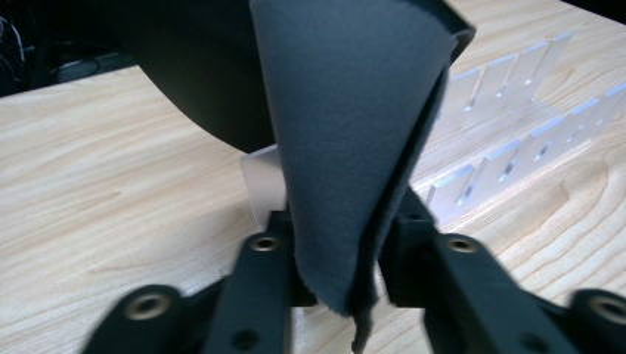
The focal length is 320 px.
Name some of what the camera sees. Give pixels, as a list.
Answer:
- dark felt pouch (355,148)
- clear slotted rack (516,139)

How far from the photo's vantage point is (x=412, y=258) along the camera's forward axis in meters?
0.079
